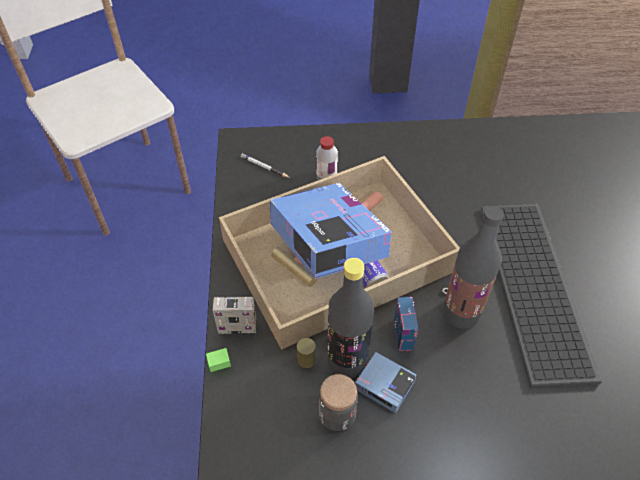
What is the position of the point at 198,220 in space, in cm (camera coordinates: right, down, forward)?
(-50.6, -8.1, 262.3)

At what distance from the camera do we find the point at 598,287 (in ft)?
4.24

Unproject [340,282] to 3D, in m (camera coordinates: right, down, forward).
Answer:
(0.042, 0.087, 1.296)

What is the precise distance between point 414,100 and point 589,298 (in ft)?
6.55

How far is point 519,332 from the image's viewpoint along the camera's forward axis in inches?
47.63

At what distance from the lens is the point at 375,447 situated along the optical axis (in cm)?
108.6

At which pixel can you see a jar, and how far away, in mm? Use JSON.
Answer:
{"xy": [338, 402], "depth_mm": 1032}

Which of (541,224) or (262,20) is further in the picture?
(262,20)

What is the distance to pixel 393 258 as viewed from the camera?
1334 millimetres

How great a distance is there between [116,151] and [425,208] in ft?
6.44

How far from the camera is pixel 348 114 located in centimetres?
303.7

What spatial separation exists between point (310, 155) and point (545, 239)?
57.6 centimetres

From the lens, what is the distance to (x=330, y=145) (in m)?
1.39

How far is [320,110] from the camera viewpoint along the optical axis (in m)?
3.06

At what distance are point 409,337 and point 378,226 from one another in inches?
8.66

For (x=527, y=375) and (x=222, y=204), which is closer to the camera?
(x=527, y=375)

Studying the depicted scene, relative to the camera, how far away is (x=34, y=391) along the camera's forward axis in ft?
7.05

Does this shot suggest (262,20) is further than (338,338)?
Yes
